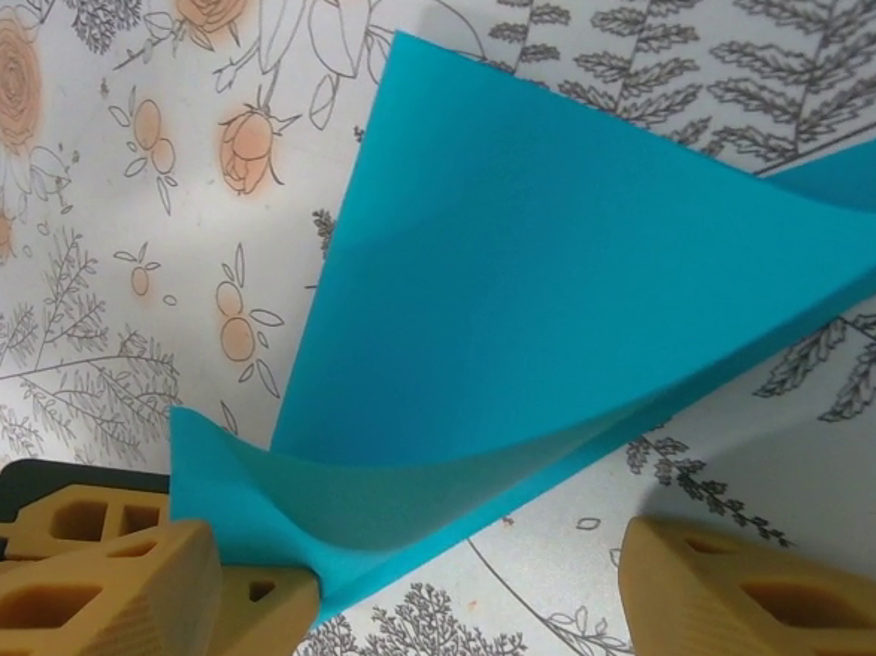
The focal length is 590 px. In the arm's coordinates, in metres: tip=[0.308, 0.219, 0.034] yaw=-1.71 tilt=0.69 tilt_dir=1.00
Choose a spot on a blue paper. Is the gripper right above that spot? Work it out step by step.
Blue paper: pixel (549, 276)
Spot straight below the gripper: (468, 513)
Gap right in the picture ≈ 0.012 m
Gap up in the picture ≈ 0.042 m
Picture right, in the arm's axes = (cos(yaw), sin(yaw)) = (cos(-1.71), sin(-1.71)) = (-0.139, -0.990)
Picture up, in the arm's axes = (-sin(yaw), cos(yaw)) = (0.990, -0.139)
Move = gap right · picture right + gap up · picture up = 0.012 · (-0.139, -0.990) + 0.042 · (0.990, -0.139) = (0.040, -0.018) m
New position = tip + move = (0.308, 0.219) + (0.040, -0.018) = (0.348, 0.201) m
Distance to move = √(0.040² + (-0.018)²) = 0.044 m
Lined up (within 0.02 m)? 0.044 ≥ 0.02, so no
